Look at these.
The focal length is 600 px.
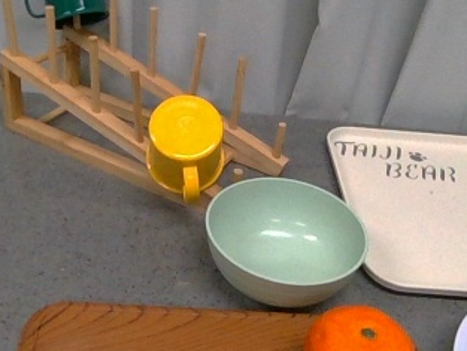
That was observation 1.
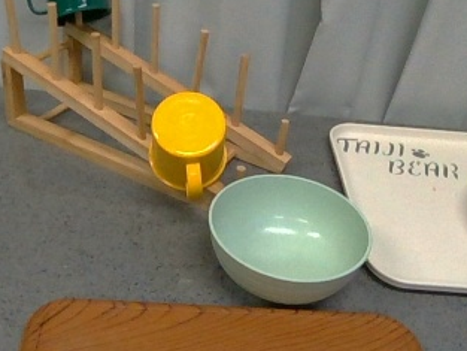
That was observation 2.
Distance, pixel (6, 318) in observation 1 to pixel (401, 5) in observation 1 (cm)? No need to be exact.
Best guess: 56 cm.
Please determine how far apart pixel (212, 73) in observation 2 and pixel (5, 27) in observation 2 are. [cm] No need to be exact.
Close to 27 cm.
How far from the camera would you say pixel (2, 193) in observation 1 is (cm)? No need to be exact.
59 cm, roughly.
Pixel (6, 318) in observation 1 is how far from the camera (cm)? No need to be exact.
Its depth is about 45 cm.
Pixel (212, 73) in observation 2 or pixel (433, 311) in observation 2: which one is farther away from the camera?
My answer is pixel (212, 73) in observation 2.
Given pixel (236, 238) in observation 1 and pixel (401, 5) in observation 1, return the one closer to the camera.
pixel (236, 238) in observation 1
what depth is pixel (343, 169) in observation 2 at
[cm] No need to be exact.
Depth: 68 cm.
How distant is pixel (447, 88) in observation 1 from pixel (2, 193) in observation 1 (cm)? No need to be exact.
Looks like 54 cm.
